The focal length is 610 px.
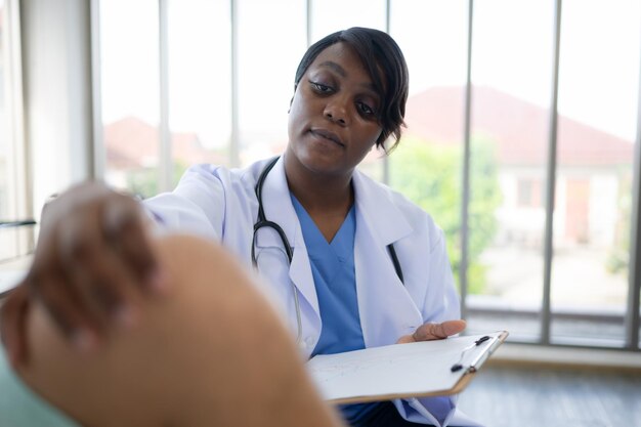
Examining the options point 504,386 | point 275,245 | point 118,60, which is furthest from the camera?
point 118,60

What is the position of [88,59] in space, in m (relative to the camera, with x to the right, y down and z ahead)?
(-1.15, -0.76, 3.04)

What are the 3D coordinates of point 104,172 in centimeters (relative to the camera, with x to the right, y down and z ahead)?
(-111, -21, 317)

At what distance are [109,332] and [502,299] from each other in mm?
2833

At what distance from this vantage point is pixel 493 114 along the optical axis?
2.76 meters

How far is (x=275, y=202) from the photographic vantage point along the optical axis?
3.55 ft

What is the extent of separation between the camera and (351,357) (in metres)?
0.87

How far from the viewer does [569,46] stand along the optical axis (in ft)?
8.63

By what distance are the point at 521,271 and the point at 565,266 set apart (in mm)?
193

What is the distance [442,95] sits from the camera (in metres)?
2.77

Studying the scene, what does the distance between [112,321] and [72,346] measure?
3cm

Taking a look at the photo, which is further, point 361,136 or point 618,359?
point 618,359

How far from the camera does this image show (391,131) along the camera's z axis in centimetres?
119

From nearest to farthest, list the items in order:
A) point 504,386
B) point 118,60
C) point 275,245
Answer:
point 275,245, point 504,386, point 118,60

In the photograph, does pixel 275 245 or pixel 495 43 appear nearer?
pixel 275 245

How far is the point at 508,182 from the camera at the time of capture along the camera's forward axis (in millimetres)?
2822

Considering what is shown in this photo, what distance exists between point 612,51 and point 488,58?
0.51 metres

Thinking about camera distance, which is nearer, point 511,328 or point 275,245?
point 275,245

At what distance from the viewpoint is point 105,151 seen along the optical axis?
3.17m

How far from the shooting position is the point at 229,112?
115 inches

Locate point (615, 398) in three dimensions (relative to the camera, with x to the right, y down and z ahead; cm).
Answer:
(114, 71, 236)

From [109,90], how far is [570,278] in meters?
2.42

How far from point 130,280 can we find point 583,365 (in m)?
2.73
